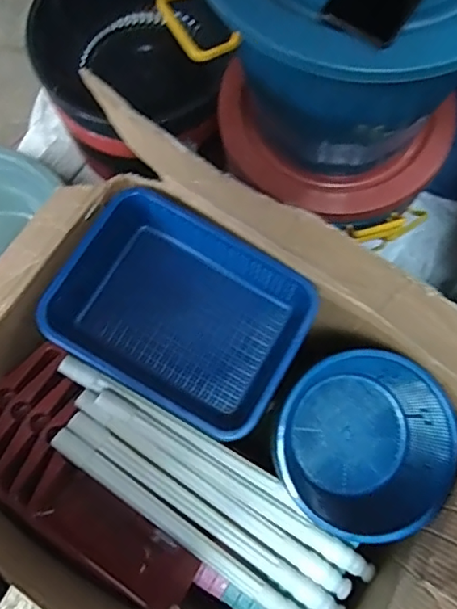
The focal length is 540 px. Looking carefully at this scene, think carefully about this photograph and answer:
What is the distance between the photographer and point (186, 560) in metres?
0.871

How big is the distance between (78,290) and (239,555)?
0.480m

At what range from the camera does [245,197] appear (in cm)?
59.2

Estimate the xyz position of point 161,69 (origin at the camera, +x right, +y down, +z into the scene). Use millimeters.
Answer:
(-147, -523, 1190)

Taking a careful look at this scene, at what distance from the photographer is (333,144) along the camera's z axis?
0.748 metres

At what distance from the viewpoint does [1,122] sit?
1.407 m

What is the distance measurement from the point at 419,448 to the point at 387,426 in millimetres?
59

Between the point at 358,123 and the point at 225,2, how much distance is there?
0.248 m

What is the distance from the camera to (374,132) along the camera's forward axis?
0.724 metres

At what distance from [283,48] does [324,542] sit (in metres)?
0.726

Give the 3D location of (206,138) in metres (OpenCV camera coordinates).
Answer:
(-0.041, -0.311, 1.005)

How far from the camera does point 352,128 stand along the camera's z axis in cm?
71.0

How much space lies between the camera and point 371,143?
74.7 centimetres

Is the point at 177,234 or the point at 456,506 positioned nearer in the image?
the point at 456,506

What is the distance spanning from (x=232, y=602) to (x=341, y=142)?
719 mm

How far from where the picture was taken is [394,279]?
579mm

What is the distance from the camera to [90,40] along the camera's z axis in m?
1.041

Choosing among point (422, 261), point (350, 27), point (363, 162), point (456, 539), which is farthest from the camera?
point (422, 261)

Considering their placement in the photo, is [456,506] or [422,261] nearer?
[456,506]

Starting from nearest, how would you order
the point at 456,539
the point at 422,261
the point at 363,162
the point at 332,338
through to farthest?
the point at 456,539 < the point at 363,162 < the point at 332,338 < the point at 422,261

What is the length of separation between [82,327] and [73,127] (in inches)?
15.92

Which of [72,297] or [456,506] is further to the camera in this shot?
[72,297]

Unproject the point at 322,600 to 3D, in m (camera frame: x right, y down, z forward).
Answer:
(0.147, 0.459, 0.853)
